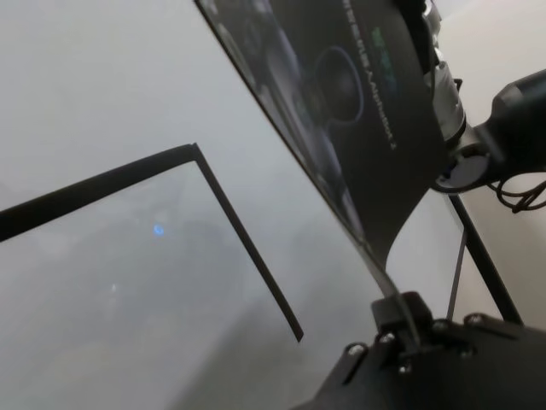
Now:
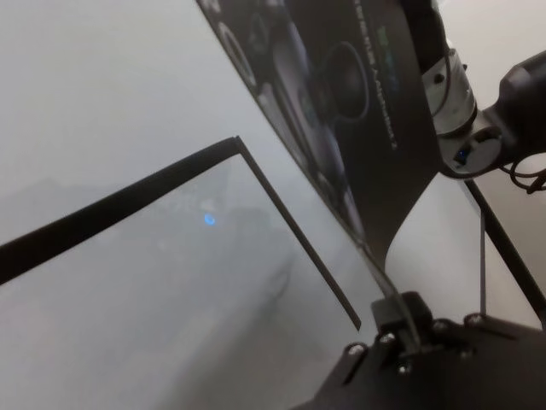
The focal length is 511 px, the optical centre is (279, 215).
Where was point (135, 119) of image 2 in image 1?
[81, 122]
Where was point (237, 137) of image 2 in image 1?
[194, 144]
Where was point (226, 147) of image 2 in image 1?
[180, 153]
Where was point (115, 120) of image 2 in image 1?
[59, 122]
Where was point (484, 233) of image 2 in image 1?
[463, 247]
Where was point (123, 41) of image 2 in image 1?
[80, 44]
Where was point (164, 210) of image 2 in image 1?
[99, 214]
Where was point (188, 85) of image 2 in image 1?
[146, 90]
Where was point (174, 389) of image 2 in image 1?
[82, 390]
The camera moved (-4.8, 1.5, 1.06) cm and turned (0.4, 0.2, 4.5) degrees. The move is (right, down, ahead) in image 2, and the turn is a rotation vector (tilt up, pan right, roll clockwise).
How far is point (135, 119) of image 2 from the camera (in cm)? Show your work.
In image 1: (81, 122)
Lens distortion: small
Without the rotation = (81, 122) rotated by (-0.4, -0.2, -4.5) degrees = (73, 141)
Disparity in x = 73 - 135 = -62 px
Pixels from centre = 73 - 279 = -206 px
Depth = (focal length × move right - pixels from centre × move ahead) / disparity = (511 × (-4.8) - (-206) × 1.06) / (-62) = (-2452.8 - (-218.36)) / (-62) = -2234.44 / (-62) = 36.0 cm
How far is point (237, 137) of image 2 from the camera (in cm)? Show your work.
In image 1: (194, 144)
Lens distortion: small
Without the rotation = (194, 144) rotated by (-0.4, -0.2, -4.5) degrees = (187, 155)
Disparity in x = 187 - 237 = -50 px
Pixels from centre = 187 - 279 = -92 px
Depth = (focal length × move right - pixels from centre × move ahead) / disparity = (511 × (-4.8) - (-92) × 1.06) / (-50) = (-2452.8 - (-97.52)) / (-50) = -2355.28 / (-50) = 47.1 cm
